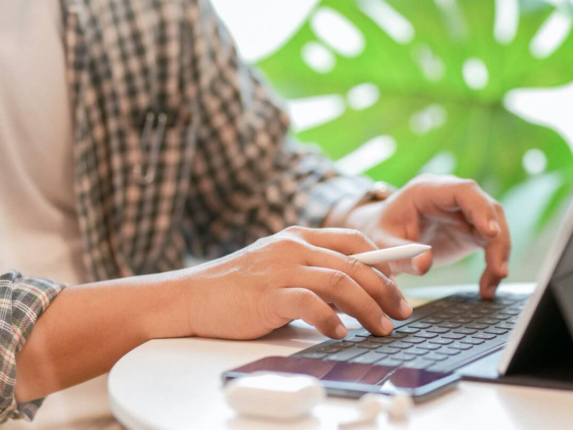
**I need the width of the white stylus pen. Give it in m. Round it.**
0.01m

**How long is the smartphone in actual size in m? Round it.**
0.14m

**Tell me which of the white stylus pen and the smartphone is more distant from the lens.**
the white stylus pen

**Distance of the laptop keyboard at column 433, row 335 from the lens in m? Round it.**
0.80m

